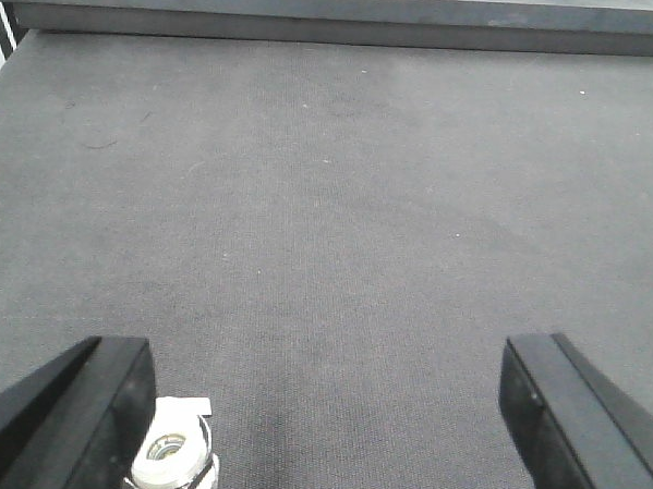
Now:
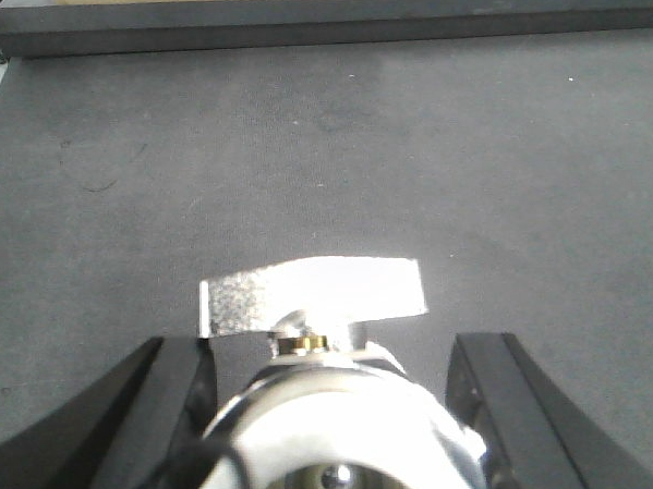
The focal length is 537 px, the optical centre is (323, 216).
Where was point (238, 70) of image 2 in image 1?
[251, 58]
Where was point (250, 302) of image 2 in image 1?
moved
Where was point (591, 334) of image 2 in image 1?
[604, 319]
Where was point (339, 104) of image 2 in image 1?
[350, 94]
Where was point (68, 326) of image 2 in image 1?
[47, 266]
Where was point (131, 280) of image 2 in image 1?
[120, 229]
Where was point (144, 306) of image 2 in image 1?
[131, 255]
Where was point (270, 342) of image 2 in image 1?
moved
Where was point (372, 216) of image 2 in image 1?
[377, 193]
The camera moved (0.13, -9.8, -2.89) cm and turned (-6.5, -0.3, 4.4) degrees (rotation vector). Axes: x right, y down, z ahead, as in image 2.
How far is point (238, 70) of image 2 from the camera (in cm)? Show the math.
Match in image 1: (251, 58)
Lens distortion: small
Without the rotation = (251, 58) rotated by (6.5, 0.3, -4.4) degrees = (236, -4)
Shift in y = -4 − 70 = -74 px
Pixels from centre = -4 − 216 = -220 px
Depth = (focal length × move down − pixels from centre × move ahead) ÷ shift = (537 × (-9.8) − (-220) × (-2.89)) ÷ (-74) = (-5262.6 − 635.8) ÷ (-74) = -5898.4 ÷ (-74) = 79.7 cm
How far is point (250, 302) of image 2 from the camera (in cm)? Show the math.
Match in image 1: it moved, so can't triangulate
Depth ≈ 12.8 cm
